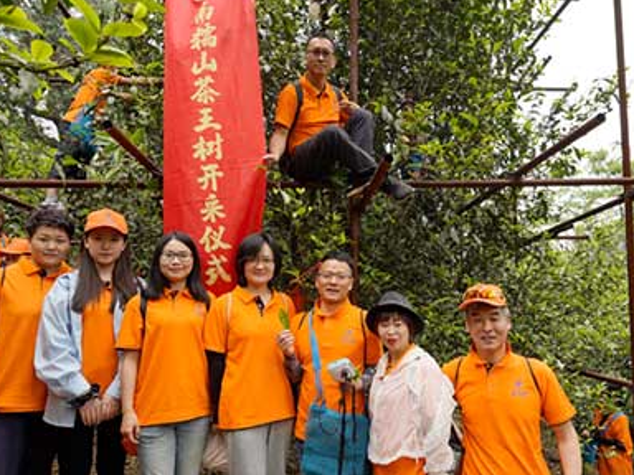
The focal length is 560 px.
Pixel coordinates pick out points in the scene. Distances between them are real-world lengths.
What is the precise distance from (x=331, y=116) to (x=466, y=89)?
1.21 metres

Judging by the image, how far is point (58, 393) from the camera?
2701mm

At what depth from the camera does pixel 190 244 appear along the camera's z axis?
9.59 ft

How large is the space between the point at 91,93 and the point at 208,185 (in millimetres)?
1020

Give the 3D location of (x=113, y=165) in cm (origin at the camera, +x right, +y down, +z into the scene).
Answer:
(-136, -48, 384)

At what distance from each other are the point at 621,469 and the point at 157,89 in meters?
5.73

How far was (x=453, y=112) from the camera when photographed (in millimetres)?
4196

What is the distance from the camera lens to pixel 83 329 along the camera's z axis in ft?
9.38

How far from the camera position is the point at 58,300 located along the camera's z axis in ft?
9.31

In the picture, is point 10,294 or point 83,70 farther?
point 10,294

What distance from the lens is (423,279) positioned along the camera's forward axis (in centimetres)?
386

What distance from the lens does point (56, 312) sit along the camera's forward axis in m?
2.81

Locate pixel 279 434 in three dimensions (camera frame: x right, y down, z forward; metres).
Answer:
(-0.19, 1.02, 2.84)

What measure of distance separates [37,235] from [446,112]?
2.76 m

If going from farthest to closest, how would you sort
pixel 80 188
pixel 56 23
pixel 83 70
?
pixel 56 23 → pixel 80 188 → pixel 83 70

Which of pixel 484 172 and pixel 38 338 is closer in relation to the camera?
pixel 38 338

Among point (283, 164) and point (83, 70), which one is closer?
point (83, 70)

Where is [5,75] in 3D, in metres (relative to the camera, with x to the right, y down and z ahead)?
(-0.90, -0.47, 1.69)

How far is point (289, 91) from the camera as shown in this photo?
140 inches

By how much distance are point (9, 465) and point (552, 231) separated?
3.80 meters

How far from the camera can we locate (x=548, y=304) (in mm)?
4194

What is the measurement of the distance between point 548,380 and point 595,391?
7.38 ft

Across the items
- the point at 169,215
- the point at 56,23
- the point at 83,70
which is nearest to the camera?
the point at 83,70
